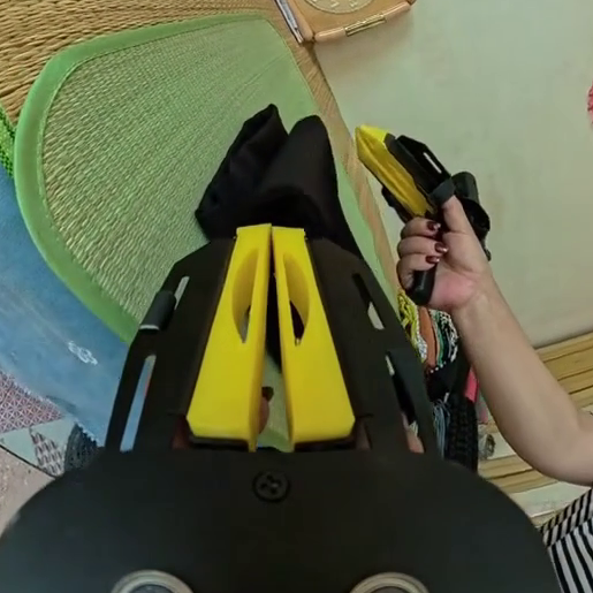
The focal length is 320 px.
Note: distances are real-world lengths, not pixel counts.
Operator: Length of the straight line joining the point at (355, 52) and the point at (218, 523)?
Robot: 49.4 inches
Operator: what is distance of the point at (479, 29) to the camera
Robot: 30.1 inches
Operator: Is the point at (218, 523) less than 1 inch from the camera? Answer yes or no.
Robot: no
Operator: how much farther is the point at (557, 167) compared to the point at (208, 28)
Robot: 28.4 inches
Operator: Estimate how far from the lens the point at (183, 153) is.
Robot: 10.9 inches
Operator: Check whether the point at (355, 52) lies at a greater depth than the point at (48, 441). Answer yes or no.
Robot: yes
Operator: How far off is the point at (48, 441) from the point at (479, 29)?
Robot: 70.3 inches
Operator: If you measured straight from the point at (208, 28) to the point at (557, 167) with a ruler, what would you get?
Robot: 57.5 inches
